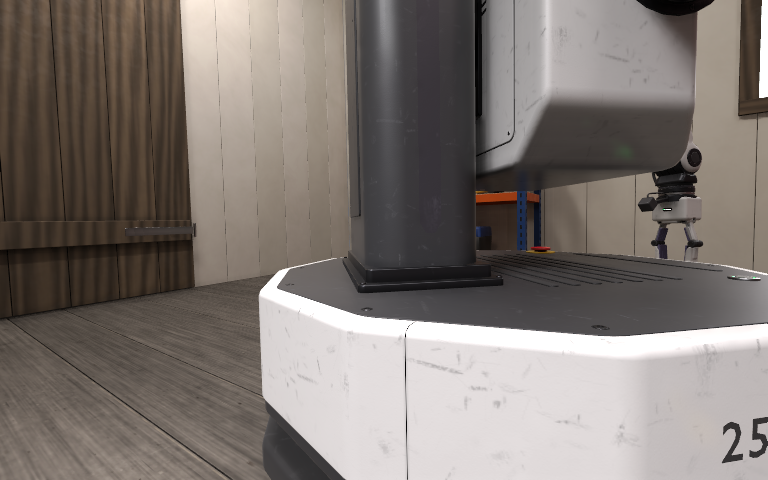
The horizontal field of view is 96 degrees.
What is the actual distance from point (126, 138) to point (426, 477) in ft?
6.102

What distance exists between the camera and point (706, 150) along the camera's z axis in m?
1.565

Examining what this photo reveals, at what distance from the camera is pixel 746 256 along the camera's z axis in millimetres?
1510

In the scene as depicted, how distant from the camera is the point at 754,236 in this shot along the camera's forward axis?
149.3 centimetres

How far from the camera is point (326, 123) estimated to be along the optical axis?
101.70 inches

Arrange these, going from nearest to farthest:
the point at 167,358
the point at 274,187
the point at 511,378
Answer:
the point at 511,378 → the point at 167,358 → the point at 274,187

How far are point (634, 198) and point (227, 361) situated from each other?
1.926 meters

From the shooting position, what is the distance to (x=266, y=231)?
2159mm

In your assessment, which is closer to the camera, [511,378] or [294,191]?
[511,378]

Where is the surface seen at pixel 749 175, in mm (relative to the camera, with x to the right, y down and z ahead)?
(1581, -279, 1491)

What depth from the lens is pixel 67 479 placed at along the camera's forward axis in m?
0.436

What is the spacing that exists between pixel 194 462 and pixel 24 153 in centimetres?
147.1

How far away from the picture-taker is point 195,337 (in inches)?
38.75

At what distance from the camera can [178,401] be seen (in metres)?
0.625

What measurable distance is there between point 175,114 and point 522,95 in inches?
73.56

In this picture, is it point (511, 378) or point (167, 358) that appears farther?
point (167, 358)

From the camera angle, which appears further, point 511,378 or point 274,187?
point 274,187

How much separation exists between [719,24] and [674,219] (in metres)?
1.458

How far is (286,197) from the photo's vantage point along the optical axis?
7.494 ft

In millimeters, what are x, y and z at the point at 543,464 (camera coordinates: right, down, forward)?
(81, 114, 175)

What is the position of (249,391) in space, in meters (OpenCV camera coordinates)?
(-0.256, 0.288, 0.656)

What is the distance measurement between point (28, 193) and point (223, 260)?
0.827 m

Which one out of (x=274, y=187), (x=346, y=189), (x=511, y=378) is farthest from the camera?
(x=346, y=189)
